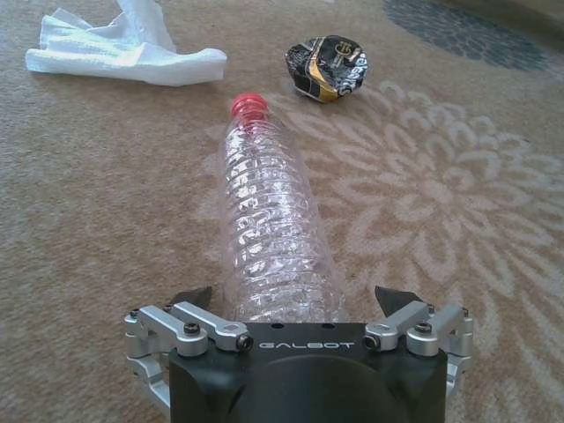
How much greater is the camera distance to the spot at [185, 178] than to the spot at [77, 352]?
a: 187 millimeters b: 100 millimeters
b
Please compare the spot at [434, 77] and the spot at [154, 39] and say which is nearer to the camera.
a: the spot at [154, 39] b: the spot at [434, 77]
a
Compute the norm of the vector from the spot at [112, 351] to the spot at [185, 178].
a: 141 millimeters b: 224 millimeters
a
